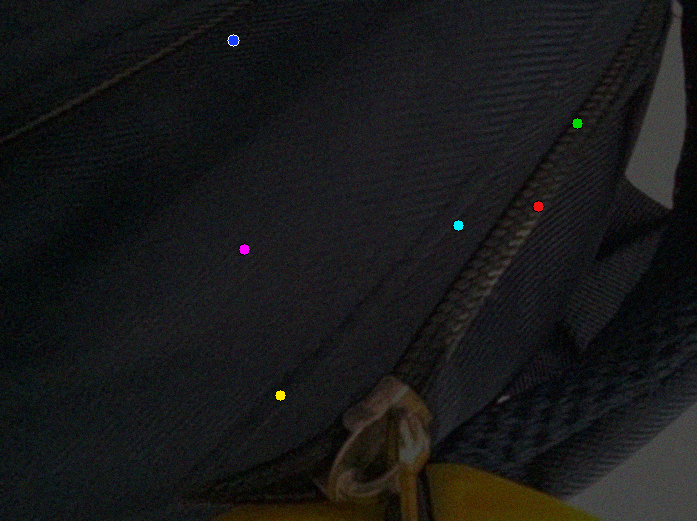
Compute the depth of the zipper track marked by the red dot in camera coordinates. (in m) 0.088 m
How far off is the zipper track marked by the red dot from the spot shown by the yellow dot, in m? 0.039 m
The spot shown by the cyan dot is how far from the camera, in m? 0.083 m
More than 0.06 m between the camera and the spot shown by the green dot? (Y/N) Y
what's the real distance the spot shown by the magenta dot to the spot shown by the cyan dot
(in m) 0.025 m
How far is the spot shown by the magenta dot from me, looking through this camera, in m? 0.080 m
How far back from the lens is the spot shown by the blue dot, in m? 0.086 m
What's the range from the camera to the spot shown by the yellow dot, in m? 0.081 m
